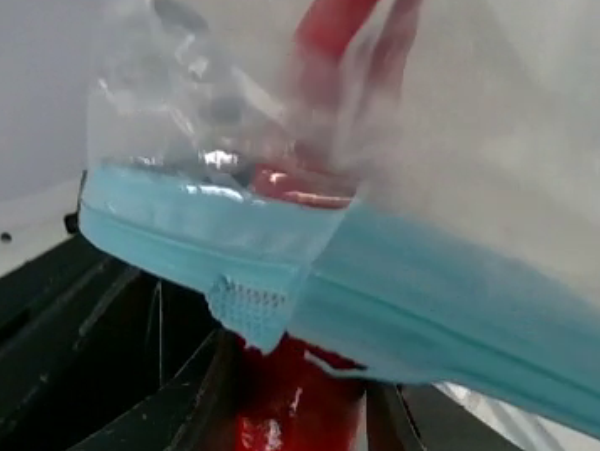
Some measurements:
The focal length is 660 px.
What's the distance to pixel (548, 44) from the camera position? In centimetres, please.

23.8 cm

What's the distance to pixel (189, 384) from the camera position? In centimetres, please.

10.5 cm

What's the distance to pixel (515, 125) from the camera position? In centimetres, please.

26.4 cm

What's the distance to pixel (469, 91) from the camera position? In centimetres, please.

27.6 cm

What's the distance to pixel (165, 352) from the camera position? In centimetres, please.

16.3 cm

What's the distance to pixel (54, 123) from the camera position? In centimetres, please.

74.9 cm

